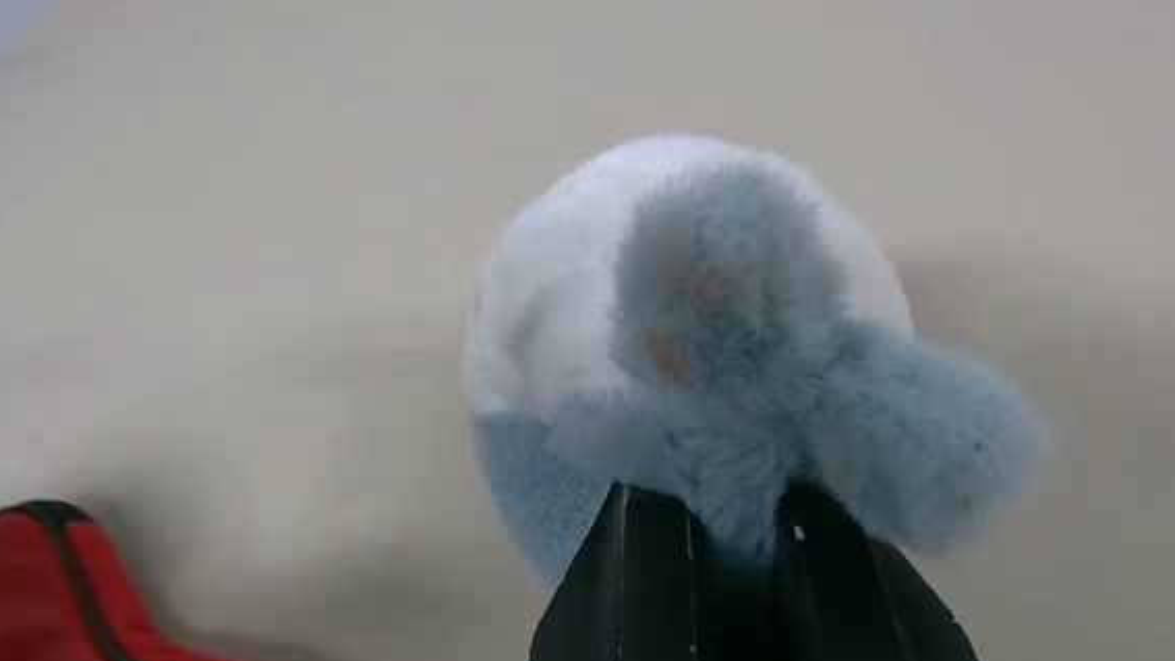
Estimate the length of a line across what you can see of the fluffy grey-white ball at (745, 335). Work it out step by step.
True size ~ 3.9 cm
Endpoints: (728, 144), (764, 540)
Size in pixels = sqrt((764 - 728)**2 + (540 - 144)**2) = 398 px
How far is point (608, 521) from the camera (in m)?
0.072
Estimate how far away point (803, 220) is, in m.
0.073
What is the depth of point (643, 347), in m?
0.075
